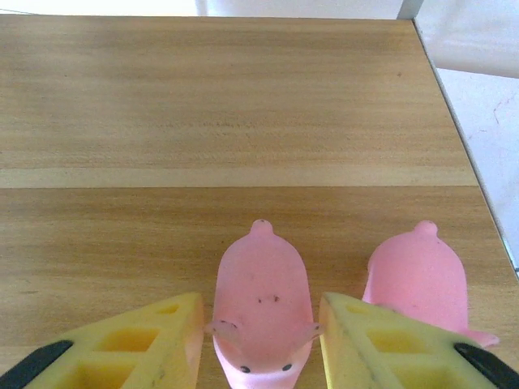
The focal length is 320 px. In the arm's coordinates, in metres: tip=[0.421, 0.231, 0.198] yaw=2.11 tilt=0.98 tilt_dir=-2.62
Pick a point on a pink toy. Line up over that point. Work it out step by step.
Pink toy: at (417, 279)
Going straight down, the gripper lands at: (262, 308)
Offset right in the image: about 0.044 m
Offset up in the image: about 0.007 m
Image right, in the arm's axes = (cos(yaw), sin(yaw)) = (cos(2.11), sin(2.11)) = (-0.513, 0.858)
Image up, in the arm's axes = (-sin(yaw), cos(yaw)) = (-0.858, -0.513)
Move = offset right * image right + offset up * image up = 0.044 * (-0.513, 0.858) + 0.007 * (-0.858, -0.513) = (-0.029, 0.034) m
Target = tip + move = (0.421, 0.231) + (-0.029, 0.034) = (0.392, 0.265) m
Length of the move = sqrt((-0.029)^2 + 0.034^2) = 0.045 m
Lined up already (within 0.02 m)? 0.045 >= 0.02, so no
